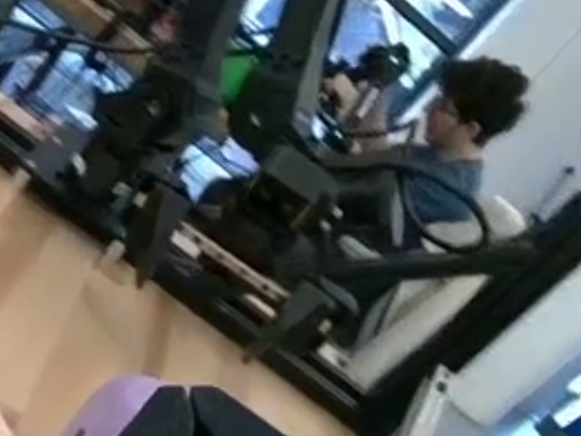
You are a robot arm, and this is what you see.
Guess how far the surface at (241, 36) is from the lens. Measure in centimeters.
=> 67.8cm
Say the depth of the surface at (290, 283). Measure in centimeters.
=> 54.5cm
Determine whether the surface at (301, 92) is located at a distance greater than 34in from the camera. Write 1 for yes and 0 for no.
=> 0
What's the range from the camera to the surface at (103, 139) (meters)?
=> 0.642m
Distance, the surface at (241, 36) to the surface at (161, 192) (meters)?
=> 0.224m
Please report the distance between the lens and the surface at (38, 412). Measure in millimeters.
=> 389mm
